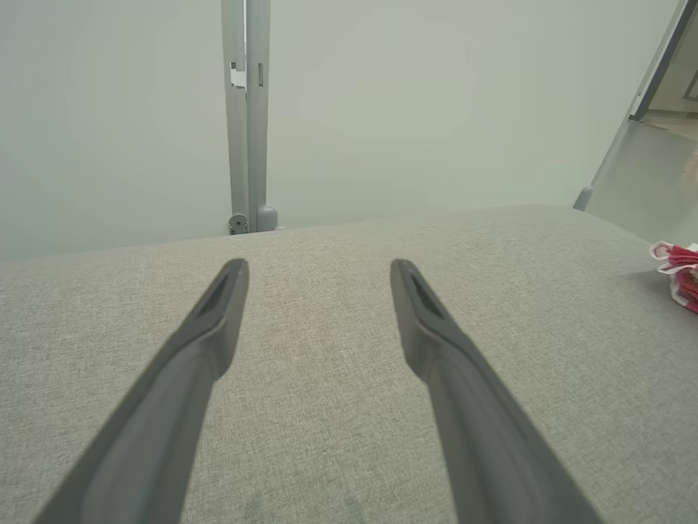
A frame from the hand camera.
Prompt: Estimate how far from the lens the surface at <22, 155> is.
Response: Roughly 18.1 inches.

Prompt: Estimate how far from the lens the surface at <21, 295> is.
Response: Roughly 9.9 inches.

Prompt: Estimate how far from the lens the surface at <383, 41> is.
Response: Roughly 24.1 inches.

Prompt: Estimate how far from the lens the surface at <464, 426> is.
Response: Roughly 2.6 inches.

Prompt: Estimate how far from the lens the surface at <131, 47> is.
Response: Roughly 17.8 inches.

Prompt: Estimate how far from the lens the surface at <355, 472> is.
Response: Roughly 7.4 inches.

